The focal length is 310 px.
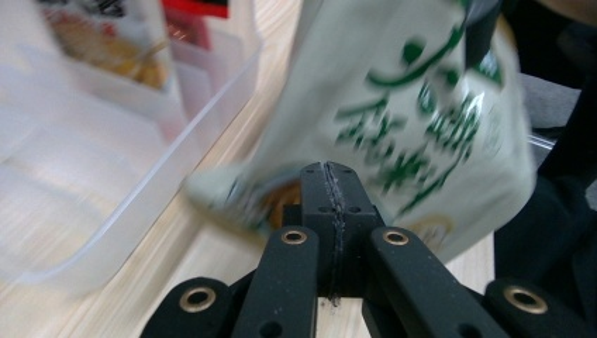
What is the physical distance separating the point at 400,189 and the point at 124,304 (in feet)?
0.527

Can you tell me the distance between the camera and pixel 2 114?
226 millimetres

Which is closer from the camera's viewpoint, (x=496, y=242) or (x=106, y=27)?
(x=106, y=27)

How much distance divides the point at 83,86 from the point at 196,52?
0.262 ft

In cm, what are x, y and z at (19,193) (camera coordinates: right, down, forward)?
(-18.5, 1.6, 20.1)

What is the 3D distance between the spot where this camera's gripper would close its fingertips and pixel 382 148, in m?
0.027

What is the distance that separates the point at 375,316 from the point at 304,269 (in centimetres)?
2.6

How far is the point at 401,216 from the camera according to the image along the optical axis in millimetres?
122

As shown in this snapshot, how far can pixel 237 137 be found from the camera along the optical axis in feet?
0.826

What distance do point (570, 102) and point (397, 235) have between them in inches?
71.77

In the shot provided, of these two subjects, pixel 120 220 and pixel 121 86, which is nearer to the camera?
pixel 120 220

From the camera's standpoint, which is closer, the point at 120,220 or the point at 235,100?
the point at 120,220

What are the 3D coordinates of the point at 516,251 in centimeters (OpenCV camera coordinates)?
(19.8, 7.5, 27.6)

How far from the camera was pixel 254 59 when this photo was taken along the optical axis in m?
0.241

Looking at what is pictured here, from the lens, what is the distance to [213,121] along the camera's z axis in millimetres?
218

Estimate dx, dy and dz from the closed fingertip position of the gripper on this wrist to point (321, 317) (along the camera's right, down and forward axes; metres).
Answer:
(0.004, 0.078, 0.063)

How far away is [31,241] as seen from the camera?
0.184 metres

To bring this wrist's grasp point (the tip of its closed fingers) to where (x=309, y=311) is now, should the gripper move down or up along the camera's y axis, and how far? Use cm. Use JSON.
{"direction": "down", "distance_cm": 1.6}

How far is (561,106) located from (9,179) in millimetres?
1818

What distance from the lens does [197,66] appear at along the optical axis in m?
0.224

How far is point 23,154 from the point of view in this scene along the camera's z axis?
0.218 m

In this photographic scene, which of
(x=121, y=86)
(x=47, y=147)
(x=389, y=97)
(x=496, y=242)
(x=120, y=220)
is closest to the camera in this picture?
(x=389, y=97)

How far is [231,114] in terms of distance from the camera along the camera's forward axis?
0.827 feet

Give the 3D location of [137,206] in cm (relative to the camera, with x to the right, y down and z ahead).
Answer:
(-8.6, 2.0, 16.2)

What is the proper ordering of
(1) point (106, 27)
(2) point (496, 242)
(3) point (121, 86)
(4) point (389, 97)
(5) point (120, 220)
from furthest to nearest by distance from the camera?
(2) point (496, 242) → (3) point (121, 86) → (1) point (106, 27) → (5) point (120, 220) → (4) point (389, 97)

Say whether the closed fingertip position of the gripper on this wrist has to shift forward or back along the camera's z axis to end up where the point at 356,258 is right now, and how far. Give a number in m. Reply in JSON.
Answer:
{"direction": "back", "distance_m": 0.032}

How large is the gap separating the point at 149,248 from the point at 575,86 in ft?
5.373
